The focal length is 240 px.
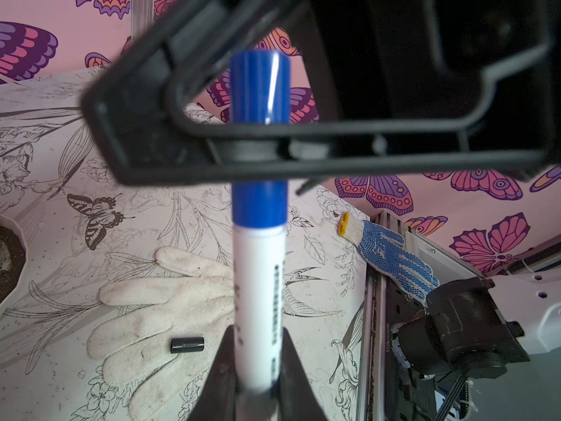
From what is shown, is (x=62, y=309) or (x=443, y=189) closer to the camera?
(x=62, y=309)

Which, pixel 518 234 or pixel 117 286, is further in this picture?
pixel 518 234

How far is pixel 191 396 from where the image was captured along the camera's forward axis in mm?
237

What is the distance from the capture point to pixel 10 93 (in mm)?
342

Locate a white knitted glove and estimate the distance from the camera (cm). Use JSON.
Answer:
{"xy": [150, 320], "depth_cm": 25.1}

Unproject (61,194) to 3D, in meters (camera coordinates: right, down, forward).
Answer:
(-0.297, -0.020, 0.289)

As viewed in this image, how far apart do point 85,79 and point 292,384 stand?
62.7cm

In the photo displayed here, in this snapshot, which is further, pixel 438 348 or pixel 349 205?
pixel 349 205

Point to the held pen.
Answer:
(258,284)

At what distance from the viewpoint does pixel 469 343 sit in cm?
28.0

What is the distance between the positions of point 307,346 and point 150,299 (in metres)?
0.209

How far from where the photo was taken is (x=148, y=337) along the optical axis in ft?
0.799

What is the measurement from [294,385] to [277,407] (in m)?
0.014

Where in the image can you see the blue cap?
(260, 87)

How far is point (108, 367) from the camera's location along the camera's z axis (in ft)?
0.704

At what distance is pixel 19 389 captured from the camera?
181mm

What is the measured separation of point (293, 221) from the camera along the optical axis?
46.2cm

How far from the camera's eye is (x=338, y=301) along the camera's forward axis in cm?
39.4

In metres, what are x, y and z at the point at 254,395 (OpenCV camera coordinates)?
(-0.008, 0.050, 0.069)

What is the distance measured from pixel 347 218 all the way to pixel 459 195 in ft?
0.808
